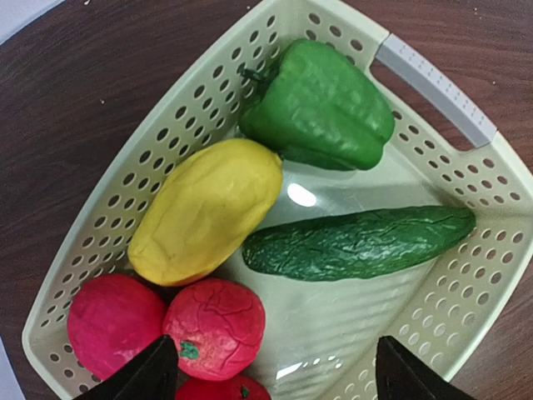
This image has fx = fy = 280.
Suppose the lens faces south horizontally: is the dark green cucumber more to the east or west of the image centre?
west
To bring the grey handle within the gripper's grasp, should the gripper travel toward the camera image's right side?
yes
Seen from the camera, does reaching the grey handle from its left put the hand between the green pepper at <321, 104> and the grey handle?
yes
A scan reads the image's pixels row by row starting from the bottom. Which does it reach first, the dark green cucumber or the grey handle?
the dark green cucumber
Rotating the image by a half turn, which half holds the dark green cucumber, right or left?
left
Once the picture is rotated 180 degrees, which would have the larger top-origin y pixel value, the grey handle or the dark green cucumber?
the grey handle
